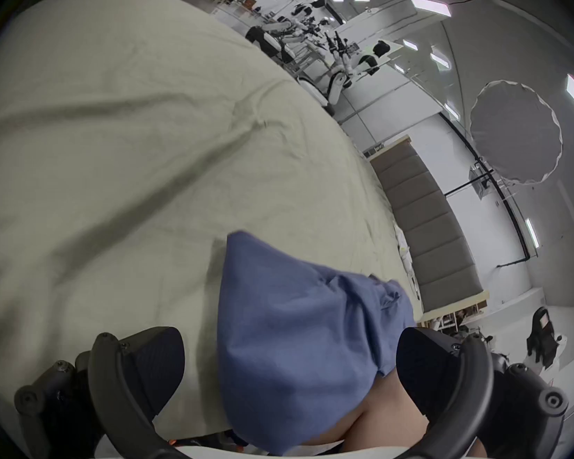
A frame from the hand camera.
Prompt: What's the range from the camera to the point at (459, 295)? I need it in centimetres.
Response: 70.0 cm

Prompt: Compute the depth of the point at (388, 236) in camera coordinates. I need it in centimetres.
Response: 70.0 cm

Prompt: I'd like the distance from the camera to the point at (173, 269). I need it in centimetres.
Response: 11.1 cm

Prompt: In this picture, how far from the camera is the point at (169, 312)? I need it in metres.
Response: 0.097 m

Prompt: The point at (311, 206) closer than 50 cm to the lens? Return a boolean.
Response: true

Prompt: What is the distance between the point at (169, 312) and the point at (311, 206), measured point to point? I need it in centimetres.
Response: 23.7 cm

